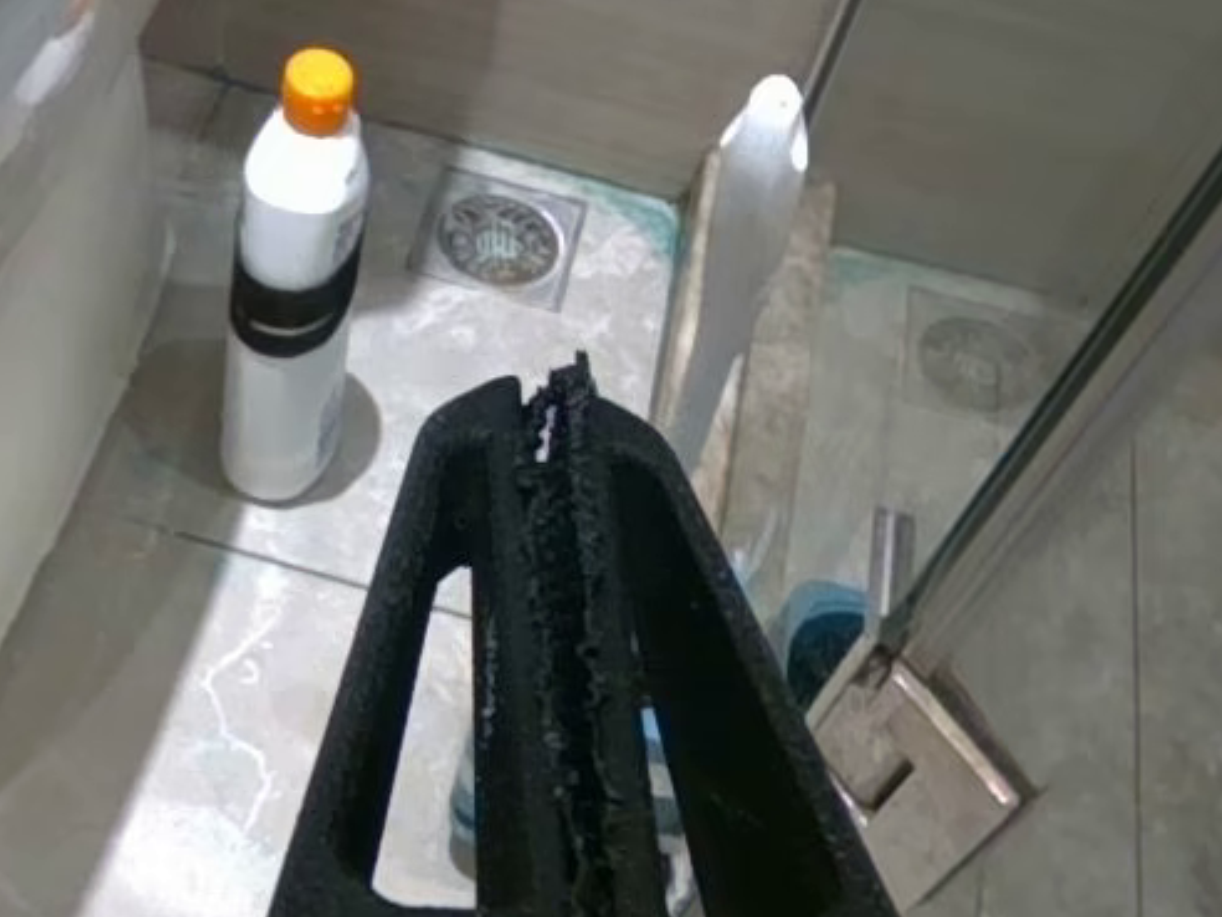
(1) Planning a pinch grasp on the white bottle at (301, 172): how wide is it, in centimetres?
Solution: 5.9 centimetres wide.
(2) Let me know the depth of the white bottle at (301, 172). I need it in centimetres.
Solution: Around 71.8 centimetres.
